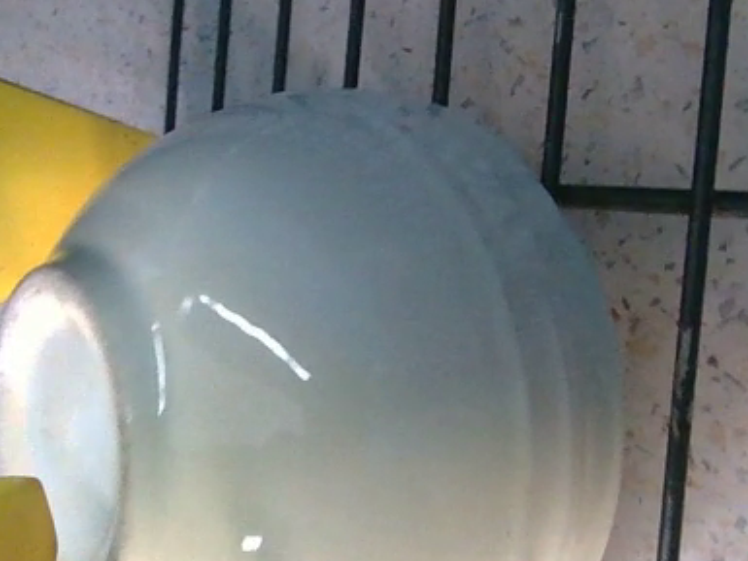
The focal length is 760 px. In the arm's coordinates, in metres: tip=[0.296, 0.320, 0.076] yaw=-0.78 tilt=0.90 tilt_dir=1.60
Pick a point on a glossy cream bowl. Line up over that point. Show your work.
Glossy cream bowl: at (307, 381)
Where the gripper would land: (410, 515)
Error right in the picture ≈ -0.007 m
Error up in the picture ≈ 0.017 m
Picture right, in the arm's axes = (cos(yaw), sin(yaw)) = (cos(-0.78), sin(-0.78)) = (0.711, -0.703)
Picture up, in the arm's axes = (-sin(yaw), cos(yaw)) = (0.703, 0.711)
Move = error right × picture right + error up × picture up = -0.007 × (0.711, -0.703) + 0.017 × (0.703, 0.711) = (0.007, 0.017) m
Goal = tip + move = (0.296, 0.320) + (0.007, 0.017) = (0.303, 0.337) m
Distance to move = √(0.007² + 0.017²) = 0.018 m
Lined up to begin with (within 0.02 m)? 0.018 < 0.02, so yes
